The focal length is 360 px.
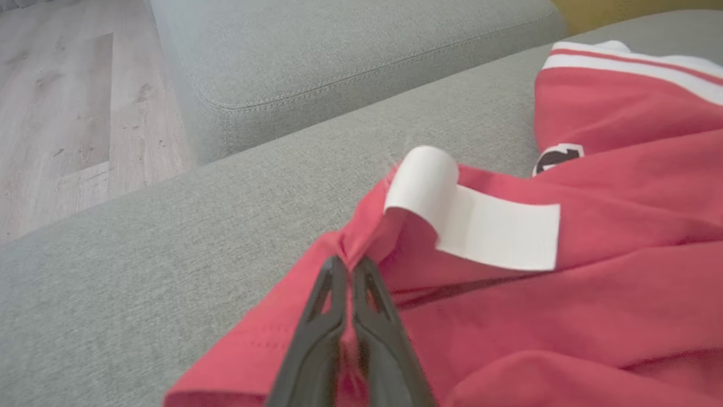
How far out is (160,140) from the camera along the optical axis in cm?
99.2

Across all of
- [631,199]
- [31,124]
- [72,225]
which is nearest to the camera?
[631,199]

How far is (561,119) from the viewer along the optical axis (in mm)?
186

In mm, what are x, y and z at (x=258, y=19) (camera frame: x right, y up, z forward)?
(-140, 251, 506)

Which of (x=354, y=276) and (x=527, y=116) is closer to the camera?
(x=354, y=276)

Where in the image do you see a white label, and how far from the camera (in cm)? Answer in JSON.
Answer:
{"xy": [480, 223], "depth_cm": 11.6}

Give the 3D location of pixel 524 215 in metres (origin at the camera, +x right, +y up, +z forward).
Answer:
(0.052, -0.004, 0.116)

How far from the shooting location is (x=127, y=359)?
0.464 ft

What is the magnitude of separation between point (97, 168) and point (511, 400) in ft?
3.67

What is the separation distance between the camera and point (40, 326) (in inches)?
6.28

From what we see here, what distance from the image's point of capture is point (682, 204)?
0.405ft

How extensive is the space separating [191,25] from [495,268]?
62.8 cm

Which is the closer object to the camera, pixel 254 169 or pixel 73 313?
pixel 73 313

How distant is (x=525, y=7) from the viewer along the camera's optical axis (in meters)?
0.52

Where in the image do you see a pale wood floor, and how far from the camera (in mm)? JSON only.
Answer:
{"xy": [12, 105], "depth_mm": 1251}

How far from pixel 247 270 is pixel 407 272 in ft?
0.30

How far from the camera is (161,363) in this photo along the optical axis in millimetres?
139

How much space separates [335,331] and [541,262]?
0.07 m

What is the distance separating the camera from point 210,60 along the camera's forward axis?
0.47 metres
